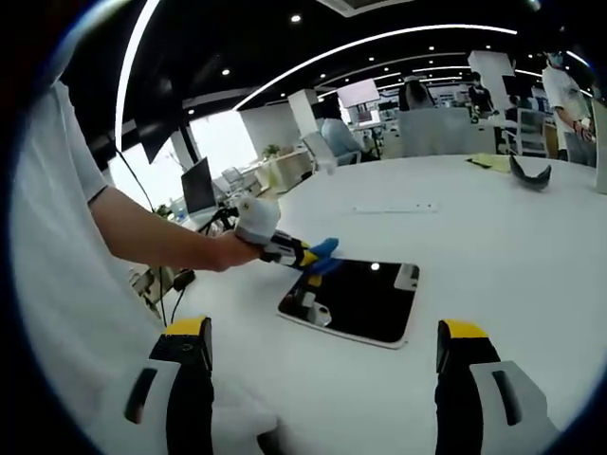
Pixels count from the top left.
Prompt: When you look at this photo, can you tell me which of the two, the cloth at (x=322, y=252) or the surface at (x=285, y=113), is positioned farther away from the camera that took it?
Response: The surface at (x=285, y=113).

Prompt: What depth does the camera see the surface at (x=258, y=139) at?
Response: It's roughly 505.3 centimeters from the lens.

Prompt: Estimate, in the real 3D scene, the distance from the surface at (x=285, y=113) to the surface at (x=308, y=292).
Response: Around 675.6 centimeters, point to point.

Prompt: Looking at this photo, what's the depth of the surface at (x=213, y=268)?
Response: Close to 31.1 centimeters.

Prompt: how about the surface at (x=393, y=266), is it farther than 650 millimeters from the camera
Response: No

